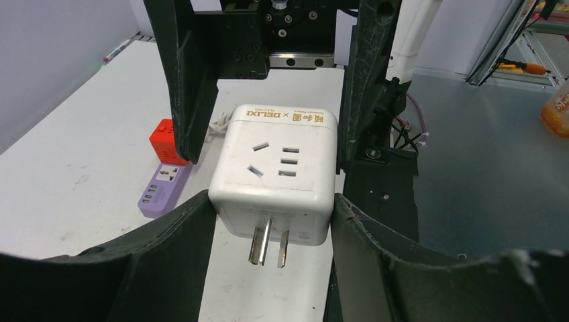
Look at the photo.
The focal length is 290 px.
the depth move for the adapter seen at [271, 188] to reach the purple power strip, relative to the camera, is farther
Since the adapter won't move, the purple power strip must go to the right in the image to meet it.
